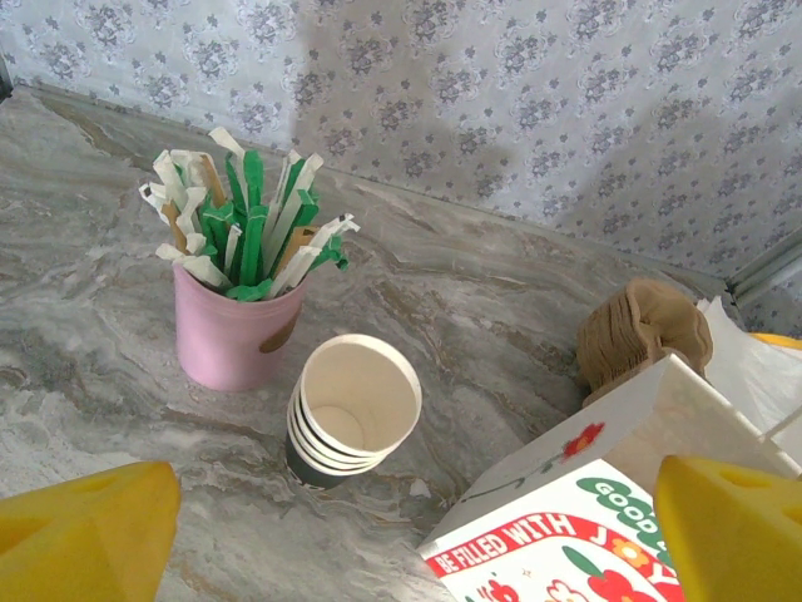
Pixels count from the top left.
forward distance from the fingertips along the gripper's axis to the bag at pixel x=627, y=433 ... 13.4 cm
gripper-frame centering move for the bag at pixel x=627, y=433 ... 11.3 cm to the right, 10.1 cm down
